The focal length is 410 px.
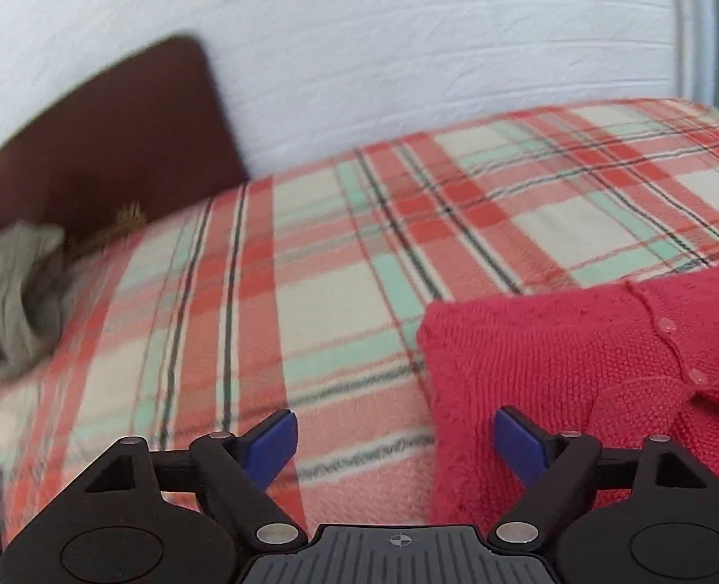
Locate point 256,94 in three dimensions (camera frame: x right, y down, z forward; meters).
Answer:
(-0.142, -0.266, 0.494)

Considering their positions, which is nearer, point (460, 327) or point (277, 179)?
point (460, 327)

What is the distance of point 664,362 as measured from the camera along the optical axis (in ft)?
0.47

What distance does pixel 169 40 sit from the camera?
41.0 centimetres

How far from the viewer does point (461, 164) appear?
16.08 inches

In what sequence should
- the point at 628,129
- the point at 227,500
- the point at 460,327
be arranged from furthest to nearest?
the point at 628,129 > the point at 460,327 > the point at 227,500

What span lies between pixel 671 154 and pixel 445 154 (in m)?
0.27

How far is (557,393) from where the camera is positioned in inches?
6.15

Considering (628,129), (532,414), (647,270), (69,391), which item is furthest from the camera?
(628,129)

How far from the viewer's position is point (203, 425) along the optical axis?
236 mm

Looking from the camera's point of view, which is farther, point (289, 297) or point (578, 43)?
point (578, 43)

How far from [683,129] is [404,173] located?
388mm

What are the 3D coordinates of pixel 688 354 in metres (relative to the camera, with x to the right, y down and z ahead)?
(0.150, 0.027, 0.141)

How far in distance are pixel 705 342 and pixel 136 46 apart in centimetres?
64.7

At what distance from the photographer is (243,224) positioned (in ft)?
1.43

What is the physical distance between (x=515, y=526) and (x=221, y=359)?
0.838 feet

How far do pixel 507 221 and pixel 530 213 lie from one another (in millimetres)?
22

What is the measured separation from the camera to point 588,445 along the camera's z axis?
85mm

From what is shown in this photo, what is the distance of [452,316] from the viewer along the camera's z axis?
0.21m

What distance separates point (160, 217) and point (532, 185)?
496 millimetres

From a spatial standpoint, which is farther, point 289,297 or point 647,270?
point 289,297

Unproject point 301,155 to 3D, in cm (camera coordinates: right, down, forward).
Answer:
(-8.4, -19.3, 55.6)

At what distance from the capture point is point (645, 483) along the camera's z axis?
0.06 m
